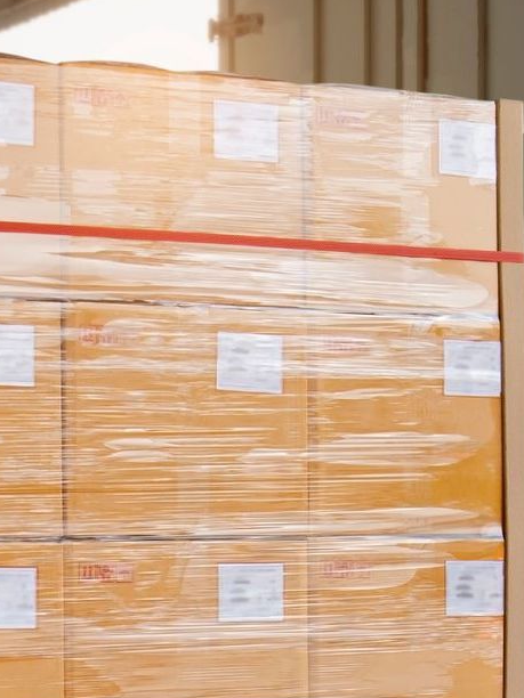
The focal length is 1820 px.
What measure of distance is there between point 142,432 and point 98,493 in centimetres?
14

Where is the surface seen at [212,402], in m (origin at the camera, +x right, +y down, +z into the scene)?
(-0.09, 0.10, 3.36)

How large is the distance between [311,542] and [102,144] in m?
0.83

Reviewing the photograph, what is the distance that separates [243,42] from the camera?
785 cm

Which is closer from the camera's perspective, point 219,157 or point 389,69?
point 219,157

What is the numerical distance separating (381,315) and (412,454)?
0.27 m

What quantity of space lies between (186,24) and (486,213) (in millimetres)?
10573

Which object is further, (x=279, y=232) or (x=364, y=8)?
(x=364, y=8)

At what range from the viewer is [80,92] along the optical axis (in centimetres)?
332

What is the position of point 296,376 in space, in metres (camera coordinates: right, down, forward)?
(0.06, 0.05, 3.42)

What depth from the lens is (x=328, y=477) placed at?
343 centimetres

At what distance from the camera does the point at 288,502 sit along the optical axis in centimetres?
339

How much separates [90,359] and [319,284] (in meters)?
0.48

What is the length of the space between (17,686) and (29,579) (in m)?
0.19

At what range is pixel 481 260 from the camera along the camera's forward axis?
3.61 meters

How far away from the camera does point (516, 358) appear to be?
360cm

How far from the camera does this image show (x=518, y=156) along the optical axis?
12.1 ft

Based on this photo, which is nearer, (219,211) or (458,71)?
(219,211)

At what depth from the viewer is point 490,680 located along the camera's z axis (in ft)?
11.6

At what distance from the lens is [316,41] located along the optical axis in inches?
293

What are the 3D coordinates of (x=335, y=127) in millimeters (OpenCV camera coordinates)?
(139, -421, 3514)
